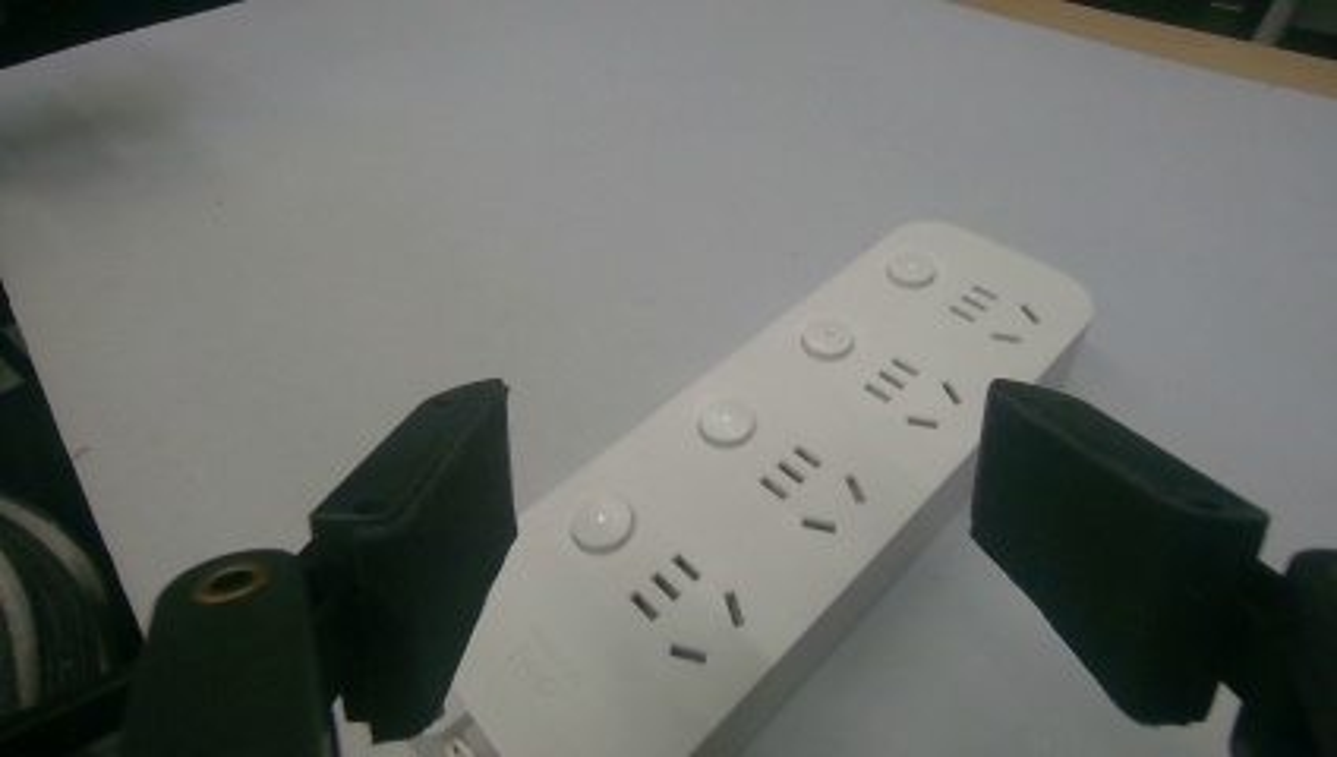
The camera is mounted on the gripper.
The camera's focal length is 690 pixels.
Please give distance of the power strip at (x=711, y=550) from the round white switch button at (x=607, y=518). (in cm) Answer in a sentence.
Measured point to point, the power strip at (x=711, y=550) and the round white switch button at (x=607, y=518) are 2.5 cm apart.
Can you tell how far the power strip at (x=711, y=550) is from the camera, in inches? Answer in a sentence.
Looking through the camera, the power strip at (x=711, y=550) is about 6.2 in away.
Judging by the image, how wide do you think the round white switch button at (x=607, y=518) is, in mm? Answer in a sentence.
The estimated width of the round white switch button at (x=607, y=518) is 14 mm.
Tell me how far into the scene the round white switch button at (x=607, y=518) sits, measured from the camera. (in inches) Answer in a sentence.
From where the picture was taken, the round white switch button at (x=607, y=518) is about 6.4 in away.
